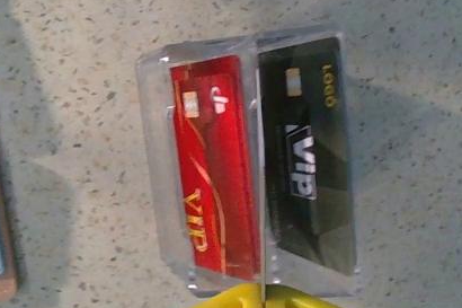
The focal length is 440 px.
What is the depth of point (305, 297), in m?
0.082
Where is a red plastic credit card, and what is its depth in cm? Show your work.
Position in the image: (210, 128)
Opposite edges: (203, 61), (226, 274)
Apparent span = sqrt((226 - 203)^2 + (274 - 61)^2) = 214 px
Actual span ≈ 9.1 cm
Distance from the camera = focal length * actual span / apparent span = 440 * 9.1 / 214 = 18.7 cm
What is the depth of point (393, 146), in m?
0.230
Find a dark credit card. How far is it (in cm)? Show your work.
Position in the image: (300, 76)
Opposite edges: (298, 46), (314, 260)
Apparent span = sqrt((314 - 298)^2 + (260 - 46)^2) = 215 px
Actual span ≈ 8.7 cm
Distance from the camera = focal length * actual span / apparent span = 440 * 8.7 / 215 = 17.8 cm
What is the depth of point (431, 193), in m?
0.235
